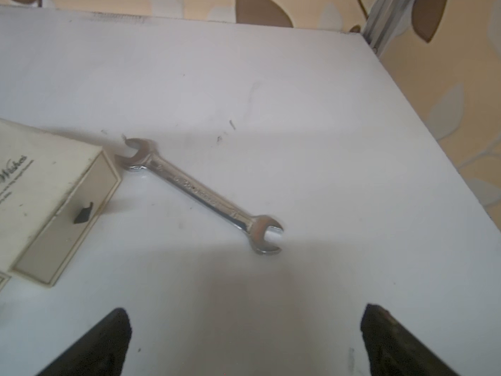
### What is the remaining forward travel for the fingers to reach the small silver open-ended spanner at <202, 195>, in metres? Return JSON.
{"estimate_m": 0.098}

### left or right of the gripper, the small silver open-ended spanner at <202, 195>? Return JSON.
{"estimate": "left"}

